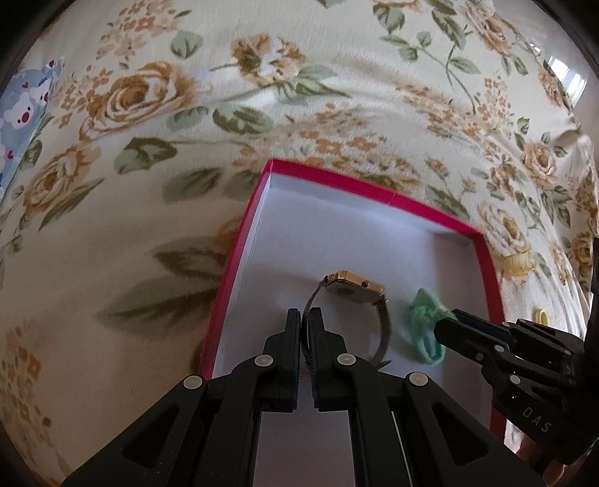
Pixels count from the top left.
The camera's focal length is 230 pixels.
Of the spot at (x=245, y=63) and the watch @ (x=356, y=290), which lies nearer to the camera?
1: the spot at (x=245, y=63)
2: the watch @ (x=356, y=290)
2
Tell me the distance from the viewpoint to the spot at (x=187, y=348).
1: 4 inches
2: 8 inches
1
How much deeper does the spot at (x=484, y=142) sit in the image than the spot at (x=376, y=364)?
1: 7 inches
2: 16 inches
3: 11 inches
1
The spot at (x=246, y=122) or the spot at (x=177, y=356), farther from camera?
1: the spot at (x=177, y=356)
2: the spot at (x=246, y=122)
2
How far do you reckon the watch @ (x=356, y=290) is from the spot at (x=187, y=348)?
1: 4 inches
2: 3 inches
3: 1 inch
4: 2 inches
1
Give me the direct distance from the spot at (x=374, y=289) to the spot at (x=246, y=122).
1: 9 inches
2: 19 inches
1
